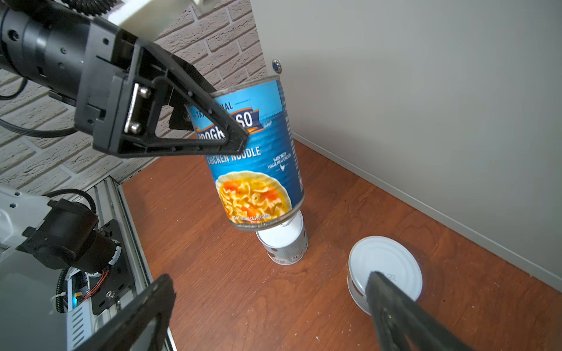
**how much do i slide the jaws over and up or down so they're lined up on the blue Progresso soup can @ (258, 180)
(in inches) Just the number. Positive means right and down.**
-0.3, -0.4

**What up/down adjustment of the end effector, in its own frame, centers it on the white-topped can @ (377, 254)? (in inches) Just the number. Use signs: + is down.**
4.2

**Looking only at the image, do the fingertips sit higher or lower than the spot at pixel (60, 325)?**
higher

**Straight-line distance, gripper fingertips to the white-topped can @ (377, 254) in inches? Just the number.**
8.1

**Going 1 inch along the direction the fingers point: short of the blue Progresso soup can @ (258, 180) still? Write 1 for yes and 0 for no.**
1

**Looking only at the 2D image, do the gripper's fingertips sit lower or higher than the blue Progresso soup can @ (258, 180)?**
lower

